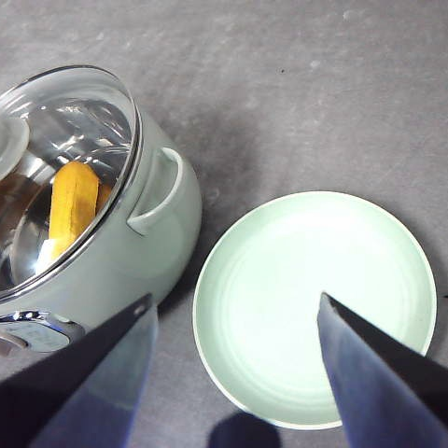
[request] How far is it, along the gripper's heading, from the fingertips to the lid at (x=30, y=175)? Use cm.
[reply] 32.3
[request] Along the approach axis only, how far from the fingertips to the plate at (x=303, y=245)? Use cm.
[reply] 24.0
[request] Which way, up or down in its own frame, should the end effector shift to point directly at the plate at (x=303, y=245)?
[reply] down
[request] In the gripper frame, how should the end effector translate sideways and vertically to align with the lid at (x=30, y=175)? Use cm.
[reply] 22.0 to the left, 4.3 down
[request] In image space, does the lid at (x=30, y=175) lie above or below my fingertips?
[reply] above
